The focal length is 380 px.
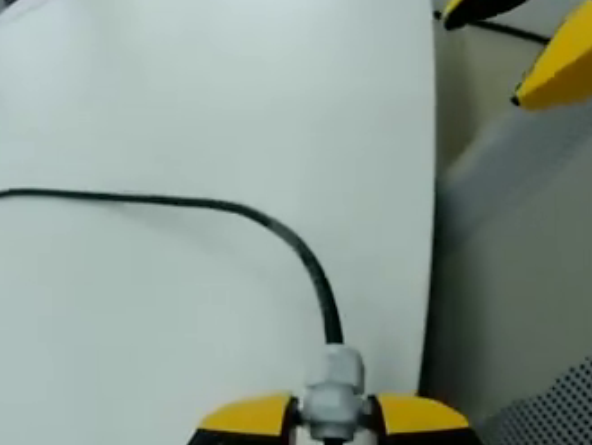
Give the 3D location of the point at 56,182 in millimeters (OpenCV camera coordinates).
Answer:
(-210, -35, 283)

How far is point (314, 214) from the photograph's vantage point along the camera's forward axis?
24.6cm

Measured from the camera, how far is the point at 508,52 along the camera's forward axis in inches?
70.30

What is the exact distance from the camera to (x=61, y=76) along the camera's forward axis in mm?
398

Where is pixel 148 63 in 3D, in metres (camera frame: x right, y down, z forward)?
(-0.171, -0.178, 0.381)

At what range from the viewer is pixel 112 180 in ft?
0.913

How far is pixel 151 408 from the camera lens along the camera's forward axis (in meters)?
0.179

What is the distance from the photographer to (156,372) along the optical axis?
191mm

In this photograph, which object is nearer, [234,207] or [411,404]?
[411,404]

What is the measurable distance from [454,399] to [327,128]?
216 mm

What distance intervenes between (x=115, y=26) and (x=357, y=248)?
502 millimetres

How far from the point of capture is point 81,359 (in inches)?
7.70

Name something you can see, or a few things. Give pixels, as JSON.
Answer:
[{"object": "cable gland", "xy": [329, 390]}]

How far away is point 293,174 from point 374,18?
28.0 cm

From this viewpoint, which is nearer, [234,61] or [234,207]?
[234,207]

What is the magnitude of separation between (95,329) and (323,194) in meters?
0.174

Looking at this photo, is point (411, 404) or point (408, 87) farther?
point (408, 87)

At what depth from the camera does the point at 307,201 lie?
25.3 centimetres
